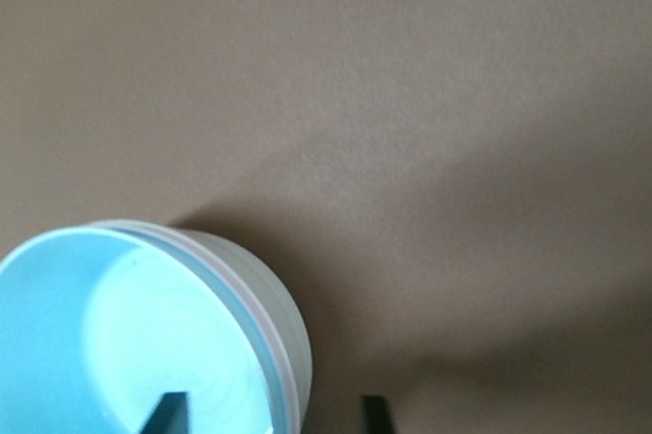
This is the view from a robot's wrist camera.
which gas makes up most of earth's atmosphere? nitrogen
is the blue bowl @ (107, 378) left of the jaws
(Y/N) Y
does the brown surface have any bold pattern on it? no, it's a plain brown surface with a faint grain and some soft shadows.
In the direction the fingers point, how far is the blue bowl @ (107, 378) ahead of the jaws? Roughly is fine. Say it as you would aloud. Seven centimetres
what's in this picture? a light blue round container nested in paler ones sits at the lower left on a brown surface, with dark gripper tips poking in at the bottom edge.
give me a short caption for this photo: stacked round containers in the corner of a plain brown surface.
